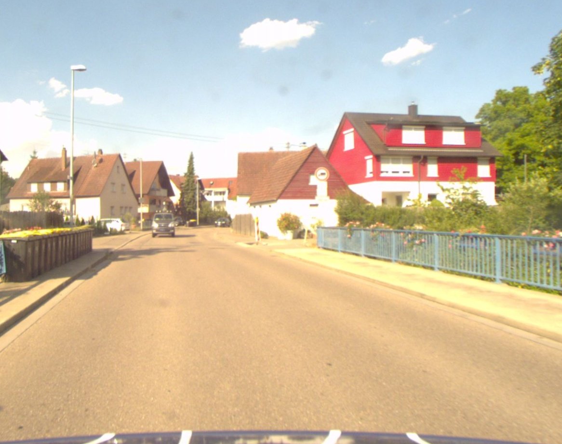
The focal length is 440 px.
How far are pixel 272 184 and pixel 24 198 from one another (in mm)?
32815

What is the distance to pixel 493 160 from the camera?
132 feet

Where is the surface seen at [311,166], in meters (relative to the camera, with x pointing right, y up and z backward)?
(1.98, 4.29, -34.72)

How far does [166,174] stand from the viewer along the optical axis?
7370 cm

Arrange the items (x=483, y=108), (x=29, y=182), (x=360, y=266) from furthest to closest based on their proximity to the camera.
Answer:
(x=483, y=108) → (x=29, y=182) → (x=360, y=266)

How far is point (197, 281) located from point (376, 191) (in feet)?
90.4

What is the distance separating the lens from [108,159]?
51468 mm

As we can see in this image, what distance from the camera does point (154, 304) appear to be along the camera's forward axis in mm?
7978

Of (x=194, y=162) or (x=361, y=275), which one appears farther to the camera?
(x=194, y=162)

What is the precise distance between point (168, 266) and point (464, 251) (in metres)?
8.24

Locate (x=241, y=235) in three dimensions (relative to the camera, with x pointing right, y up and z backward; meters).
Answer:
(-3.52, -1.10, -36.69)

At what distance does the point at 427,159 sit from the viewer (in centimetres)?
3790

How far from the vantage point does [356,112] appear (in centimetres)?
3988

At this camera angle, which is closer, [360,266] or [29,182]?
[360,266]

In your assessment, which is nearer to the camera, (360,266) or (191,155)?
(360,266)

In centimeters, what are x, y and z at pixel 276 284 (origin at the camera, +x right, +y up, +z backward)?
(-20, -148, -1065)

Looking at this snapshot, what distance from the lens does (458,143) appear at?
39.1m

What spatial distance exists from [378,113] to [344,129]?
306cm

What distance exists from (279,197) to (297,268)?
781 inches

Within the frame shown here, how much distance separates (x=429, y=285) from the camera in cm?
1077

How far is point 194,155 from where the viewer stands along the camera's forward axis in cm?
7708

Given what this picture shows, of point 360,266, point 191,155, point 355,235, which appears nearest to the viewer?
point 360,266

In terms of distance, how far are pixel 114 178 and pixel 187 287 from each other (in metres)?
45.2
